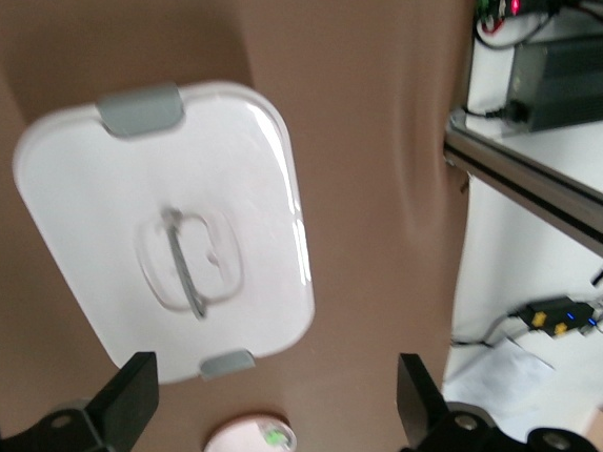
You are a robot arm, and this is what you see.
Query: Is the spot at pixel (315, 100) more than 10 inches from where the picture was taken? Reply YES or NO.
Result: YES
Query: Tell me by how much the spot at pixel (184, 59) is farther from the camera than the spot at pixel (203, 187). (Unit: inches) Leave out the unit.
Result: 3.3
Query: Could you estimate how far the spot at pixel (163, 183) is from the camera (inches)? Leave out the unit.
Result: 14.4
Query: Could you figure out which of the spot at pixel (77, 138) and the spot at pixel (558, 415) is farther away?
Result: spot at pixel (558, 415)
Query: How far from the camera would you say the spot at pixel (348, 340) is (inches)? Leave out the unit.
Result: 30.0
